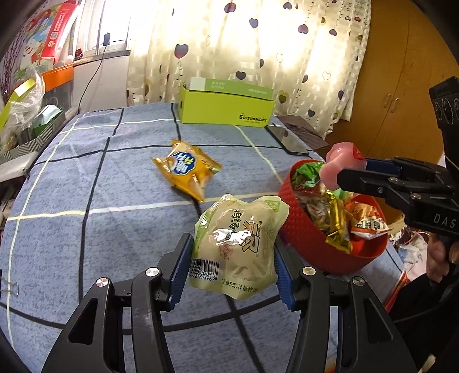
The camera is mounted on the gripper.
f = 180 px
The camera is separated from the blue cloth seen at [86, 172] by 0.237 metres.
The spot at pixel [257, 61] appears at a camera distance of 0.622 metres.
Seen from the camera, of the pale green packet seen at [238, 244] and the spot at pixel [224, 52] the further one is the spot at pixel [224, 52].
